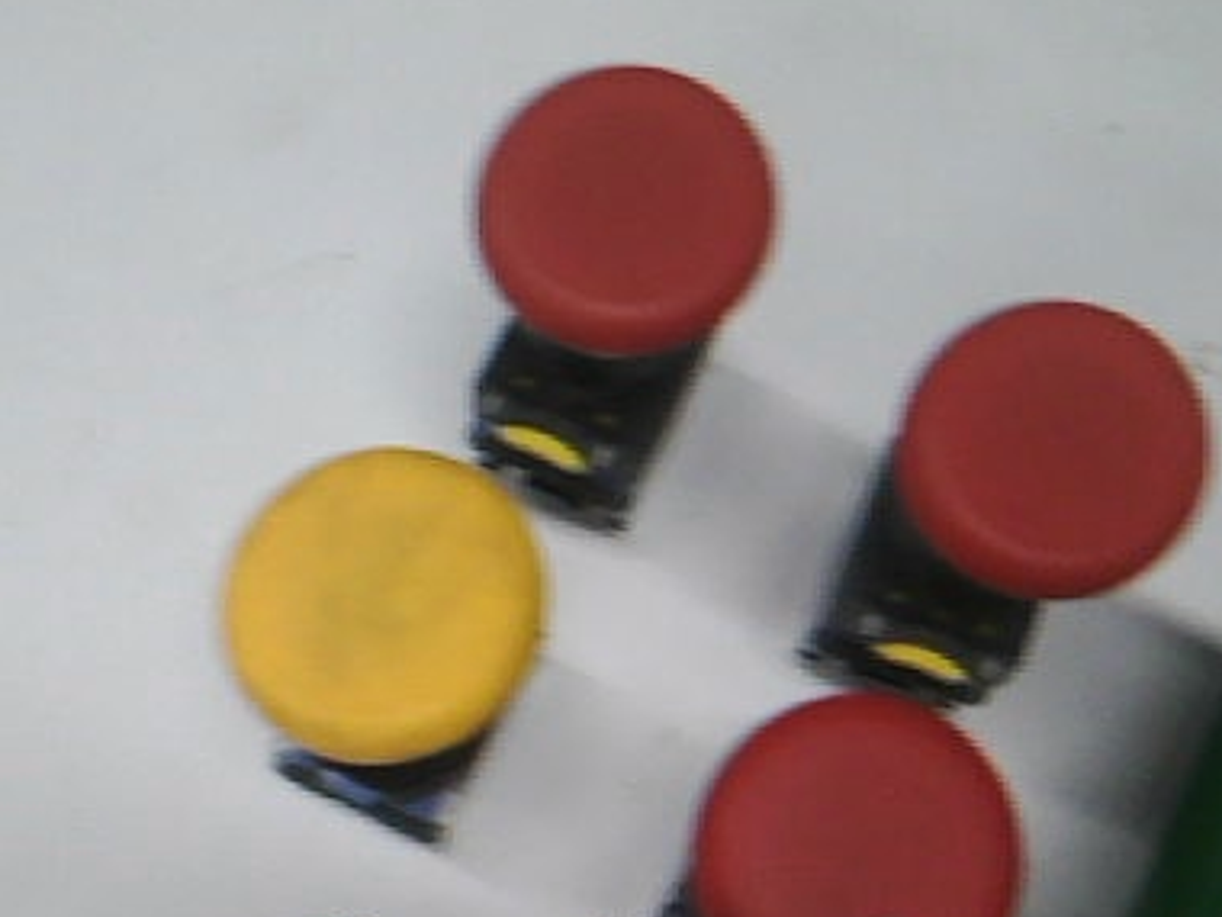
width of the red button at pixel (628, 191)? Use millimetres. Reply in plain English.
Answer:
I'd estimate 36 millimetres.
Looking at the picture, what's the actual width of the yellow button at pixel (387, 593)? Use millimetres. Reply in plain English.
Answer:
That'd be about 36 millimetres.
